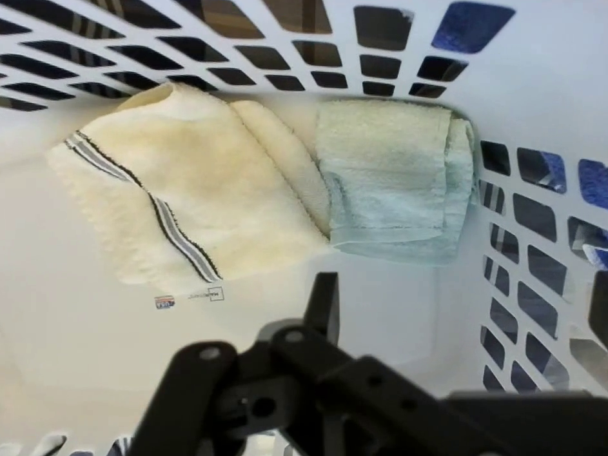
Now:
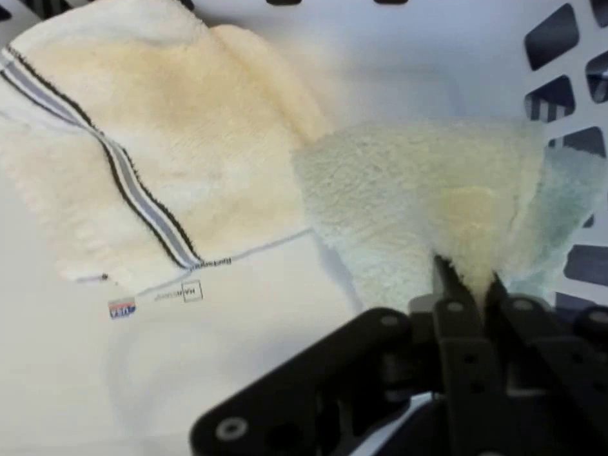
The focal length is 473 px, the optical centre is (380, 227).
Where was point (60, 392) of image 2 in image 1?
[121, 354]
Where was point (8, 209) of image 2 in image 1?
[76, 226]
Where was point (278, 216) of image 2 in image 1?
[281, 254]
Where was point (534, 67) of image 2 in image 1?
[486, 166]
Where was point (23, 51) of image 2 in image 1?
[89, 135]
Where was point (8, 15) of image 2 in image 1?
[72, 96]
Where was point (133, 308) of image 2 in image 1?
[172, 303]
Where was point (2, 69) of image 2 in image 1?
[74, 146]
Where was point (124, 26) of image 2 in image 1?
[165, 116]
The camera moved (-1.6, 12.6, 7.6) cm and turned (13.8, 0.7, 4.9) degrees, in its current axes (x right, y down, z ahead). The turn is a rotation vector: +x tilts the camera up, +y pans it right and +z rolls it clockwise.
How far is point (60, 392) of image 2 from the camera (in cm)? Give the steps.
Same point in image 1: (121, 354)
Lens distortion: small
Without the rotation = (121, 354) rotated by (-13.8, -0.7, -4.9) degrees = (103, 515)
Parallax in y = 515 - 392 = 123 px
Pixels from centre = 515 - 227 = 288 px
Depth = (focal length * move down - pixels from centre * move ahead) / parallax = (473 * 12.6 - 288 * 7.6) / 123 = (5959.8 - 2188.8) / 123 = 3771 / 123 = 30.7 cm
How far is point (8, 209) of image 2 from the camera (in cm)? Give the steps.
Same point in image 1: (76, 226)
Lens distortion: small
Without the rotation = (76, 226) rotated by (-13.8, -0.7, -4.9) degrees = (63, 370)
Parallax in y = 370 - 209 = 161 px
Pixels from centre = 370 - 227 = 143 px
Depth = (focal length * move down - pixels from centre * move ahead) / parallax = (473 * 12.6 - 143 * 7.6) / 161 = (5959.8 - 1086.8) / 161 = 4873 / 161 = 30.3 cm
